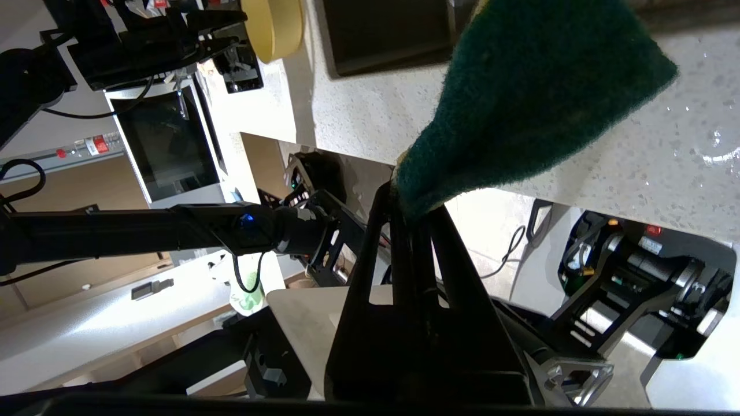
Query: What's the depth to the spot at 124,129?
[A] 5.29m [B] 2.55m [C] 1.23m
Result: [C]
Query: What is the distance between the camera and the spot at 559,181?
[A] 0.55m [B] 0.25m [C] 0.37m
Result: [B]
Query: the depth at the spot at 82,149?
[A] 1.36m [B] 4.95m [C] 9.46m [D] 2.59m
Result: [A]
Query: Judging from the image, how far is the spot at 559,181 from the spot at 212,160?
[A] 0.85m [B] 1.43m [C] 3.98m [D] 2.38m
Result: [B]
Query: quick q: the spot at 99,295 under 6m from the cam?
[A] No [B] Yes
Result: [B]
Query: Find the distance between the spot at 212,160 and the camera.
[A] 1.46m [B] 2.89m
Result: [A]
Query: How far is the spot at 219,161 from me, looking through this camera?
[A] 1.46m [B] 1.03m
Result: [A]
